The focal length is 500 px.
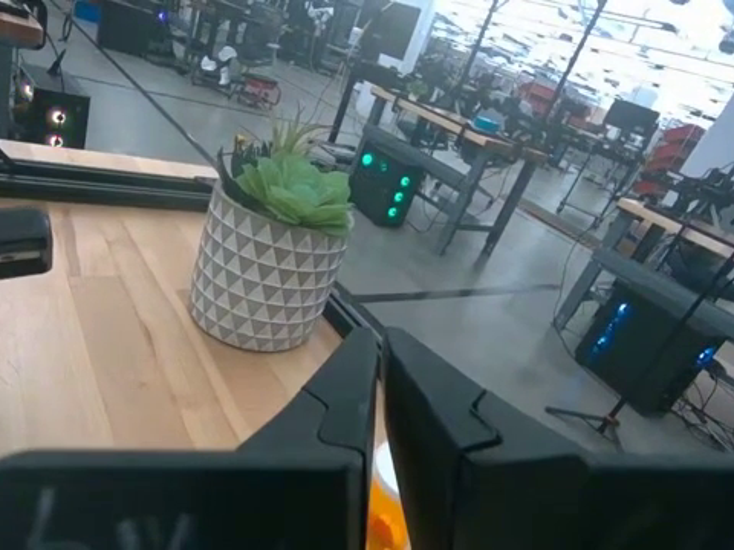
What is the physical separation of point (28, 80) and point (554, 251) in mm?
4177

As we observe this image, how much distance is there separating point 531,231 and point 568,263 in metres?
0.668

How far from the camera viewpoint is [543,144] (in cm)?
396.6

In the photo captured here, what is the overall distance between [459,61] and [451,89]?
39.3 centimetres

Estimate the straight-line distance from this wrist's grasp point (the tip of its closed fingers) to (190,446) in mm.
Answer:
270

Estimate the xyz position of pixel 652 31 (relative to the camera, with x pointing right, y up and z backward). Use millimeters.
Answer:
(2312, 1986, -4168)

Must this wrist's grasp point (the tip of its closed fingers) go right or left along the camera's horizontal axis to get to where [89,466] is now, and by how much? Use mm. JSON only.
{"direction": "left", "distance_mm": 22}

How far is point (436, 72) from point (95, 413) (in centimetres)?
402.1

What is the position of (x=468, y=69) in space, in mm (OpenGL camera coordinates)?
(812, 1657, -4040)

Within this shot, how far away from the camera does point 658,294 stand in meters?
2.720

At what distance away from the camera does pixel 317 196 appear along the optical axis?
40.4 centimetres

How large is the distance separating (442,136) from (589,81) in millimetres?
1588

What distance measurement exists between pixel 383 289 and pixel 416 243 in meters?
0.975

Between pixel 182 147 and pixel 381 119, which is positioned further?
pixel 381 119

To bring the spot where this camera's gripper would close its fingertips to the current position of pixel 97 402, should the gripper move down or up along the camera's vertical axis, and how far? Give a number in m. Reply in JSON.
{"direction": "down", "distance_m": 0.070}

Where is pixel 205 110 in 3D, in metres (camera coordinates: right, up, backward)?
(-1.308, 1.333, -3.920)

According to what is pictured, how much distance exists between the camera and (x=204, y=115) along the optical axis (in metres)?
3.805

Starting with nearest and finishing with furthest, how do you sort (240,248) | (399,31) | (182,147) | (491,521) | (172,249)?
(491,521), (240,248), (172,249), (182,147), (399,31)

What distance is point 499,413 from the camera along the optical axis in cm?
6.9

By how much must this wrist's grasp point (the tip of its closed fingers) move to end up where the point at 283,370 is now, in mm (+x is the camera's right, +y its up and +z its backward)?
(-77, -67, -328)

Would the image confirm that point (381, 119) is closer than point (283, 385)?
No

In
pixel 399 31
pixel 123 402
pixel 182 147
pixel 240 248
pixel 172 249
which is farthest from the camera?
pixel 399 31

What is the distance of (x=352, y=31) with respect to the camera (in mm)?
4084

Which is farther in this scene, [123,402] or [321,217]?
[321,217]

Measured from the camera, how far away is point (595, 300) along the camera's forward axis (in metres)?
3.432

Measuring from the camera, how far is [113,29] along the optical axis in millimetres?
4218

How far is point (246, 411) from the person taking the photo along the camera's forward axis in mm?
376
